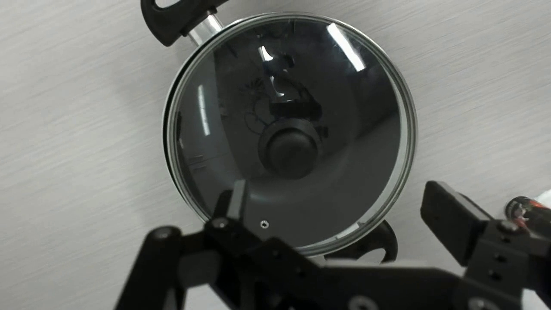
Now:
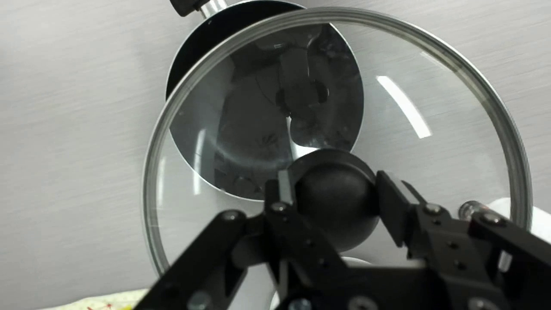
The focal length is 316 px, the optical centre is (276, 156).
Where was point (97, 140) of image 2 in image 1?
[88, 194]
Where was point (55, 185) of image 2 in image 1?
[49, 249]
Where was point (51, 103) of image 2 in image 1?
[26, 160]
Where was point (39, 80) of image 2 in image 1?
[7, 136]
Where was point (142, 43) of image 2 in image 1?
[122, 77]
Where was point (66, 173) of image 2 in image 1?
[58, 235]
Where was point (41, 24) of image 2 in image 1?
out of view
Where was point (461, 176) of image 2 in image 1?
[499, 173]
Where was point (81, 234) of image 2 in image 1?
[88, 296]
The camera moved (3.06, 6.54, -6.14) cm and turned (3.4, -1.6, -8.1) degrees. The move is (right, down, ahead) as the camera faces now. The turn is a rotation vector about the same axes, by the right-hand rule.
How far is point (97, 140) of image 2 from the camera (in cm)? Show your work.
Match in image 1: (88, 194)
Lens distortion: small
Without the rotation = (88, 194) rotated by (-3.4, 1.6, 8.1) degrees = (94, 186)
Shift in y = 186 - 140 = 46 px
Pixels from centre = 186 - 156 = 30 px
Depth = (focal length · move down - pixels from centre · move ahead) / shift = (316 · 6.54 - 30 · (-6.14)) / 46 = (2066.64 - (-184.2)) / 46 = 2250.84 / 46 = 48.9 cm
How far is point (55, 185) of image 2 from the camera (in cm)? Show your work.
Match in image 1: (49, 249)
Lens distortion: small
Without the rotation = (49, 249) rotated by (-3.4, 1.6, 8.1) degrees = (47, 235)
Shift in y = 235 - 185 = 50 px
Pixels from centre = 235 - 156 = 79 px
Depth = (focal length · move down - pixels from centre · move ahead) / shift = (316 · 6.54 - 79 · (-6.14)) / 50 = (2066.64 - (-485.06)) / 50 = 2551.7 / 50 = 51.0 cm
